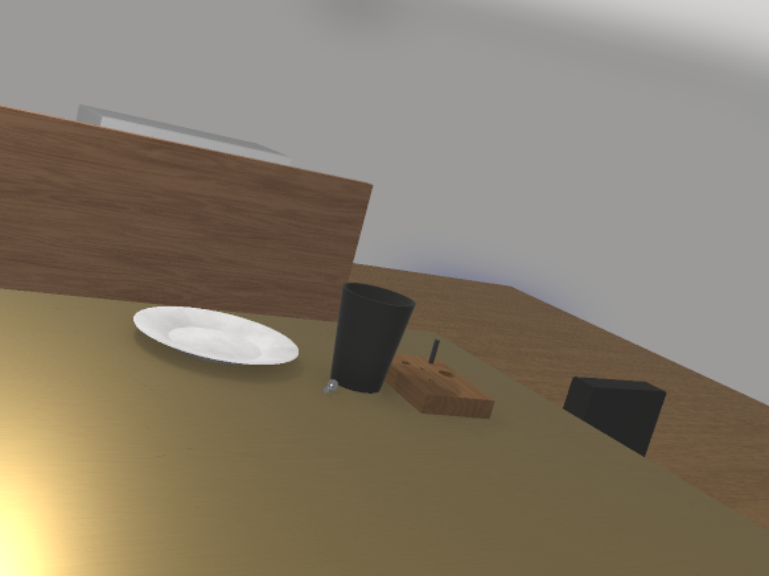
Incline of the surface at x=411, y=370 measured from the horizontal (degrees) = 2
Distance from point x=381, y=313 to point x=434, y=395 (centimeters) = 10.4
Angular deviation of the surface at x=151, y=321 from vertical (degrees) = 76
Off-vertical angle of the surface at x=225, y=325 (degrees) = 73
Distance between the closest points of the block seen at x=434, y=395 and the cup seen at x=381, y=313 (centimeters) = 1.4
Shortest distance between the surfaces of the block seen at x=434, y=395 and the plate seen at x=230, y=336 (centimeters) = 9.8
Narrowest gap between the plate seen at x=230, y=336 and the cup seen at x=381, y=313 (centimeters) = 3.8
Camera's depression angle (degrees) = 11
